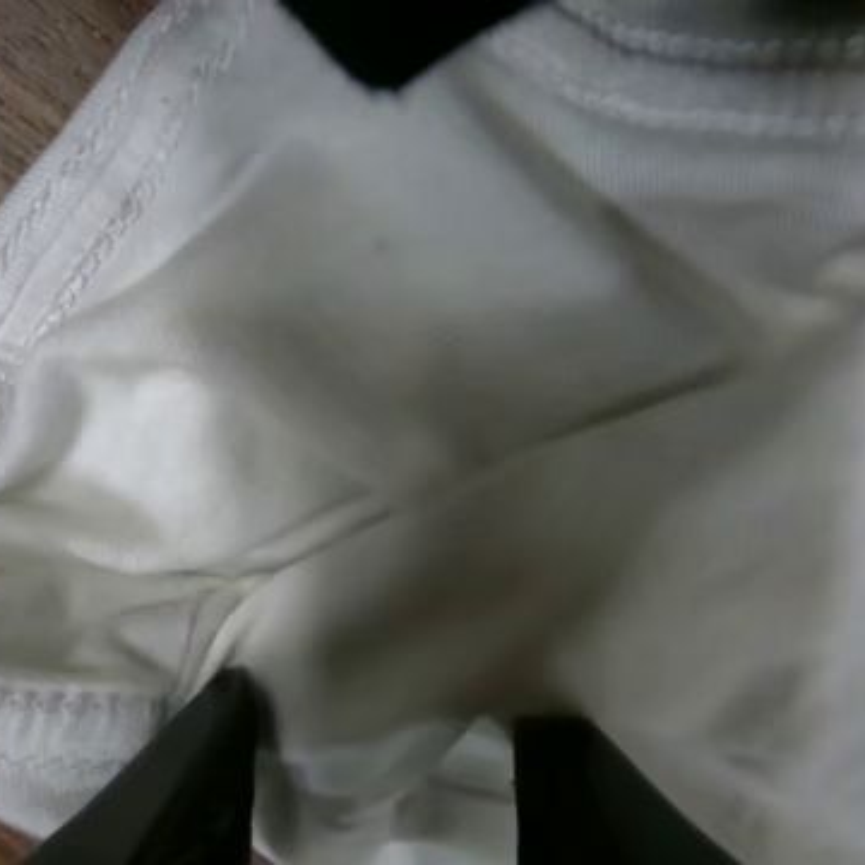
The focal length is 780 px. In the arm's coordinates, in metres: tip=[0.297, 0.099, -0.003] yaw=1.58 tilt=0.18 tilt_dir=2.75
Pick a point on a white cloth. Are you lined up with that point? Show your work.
White cloth: at (577, 380)
Spot straight below the gripper: (382, 710)
Error right in the picture ~ 0.020 m
Error up in the picture ~ 0.042 m
Picture right, in the arm's axes = (cos(yaw), sin(yaw)) = (cos(1.58), sin(1.58)) = (-0.009, 1.000)
Picture up, in the arm's axes = (-sin(yaw), cos(yaw)) = (-1.000, -0.009)
Move = error right * picture right + error up * picture up = 0.020 * (-0.009, 1.000) + 0.042 * (-1.000, -0.009) = (-0.042, 0.020) m
New position = tip + move = (0.297, 0.099) + (-0.042, 0.020) = (0.255, 0.119) m
Length of the move = sqrt((-0.042)**2 + 0.020**2) = 0.047 m
Lined up (within 0.02 m)? 0.047 >= 0.02, so no
